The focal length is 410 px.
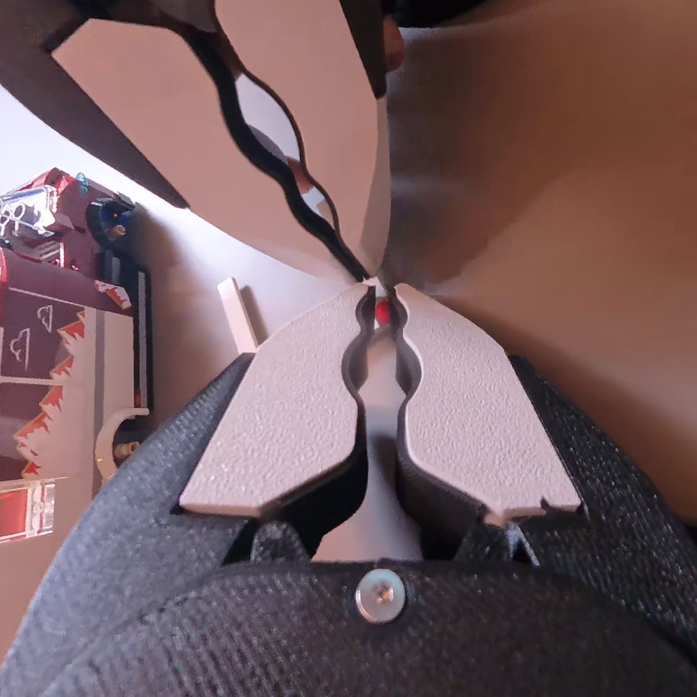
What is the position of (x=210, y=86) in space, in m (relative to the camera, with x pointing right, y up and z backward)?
(-0.032, 0.062, -0.095)

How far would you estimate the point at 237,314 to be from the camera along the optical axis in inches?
6.77

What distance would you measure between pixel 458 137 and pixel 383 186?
0.197 ft

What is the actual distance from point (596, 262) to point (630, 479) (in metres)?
0.082

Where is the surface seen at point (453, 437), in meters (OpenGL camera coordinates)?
(0.020, -0.016, -0.075)

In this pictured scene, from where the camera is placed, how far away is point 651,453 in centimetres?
11.0

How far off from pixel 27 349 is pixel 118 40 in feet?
0.353

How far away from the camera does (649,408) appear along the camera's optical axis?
4.39 inches

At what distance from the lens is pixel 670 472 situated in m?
0.108

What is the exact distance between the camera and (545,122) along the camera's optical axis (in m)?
0.136

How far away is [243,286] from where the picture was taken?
0.181 m

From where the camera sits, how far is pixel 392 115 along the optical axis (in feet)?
0.535

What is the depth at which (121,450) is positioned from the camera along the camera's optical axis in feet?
0.578

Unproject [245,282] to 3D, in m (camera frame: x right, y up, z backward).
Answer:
(-0.044, 0.029, -0.180)

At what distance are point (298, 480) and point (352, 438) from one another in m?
0.012

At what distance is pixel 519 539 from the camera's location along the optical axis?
2.39 inches
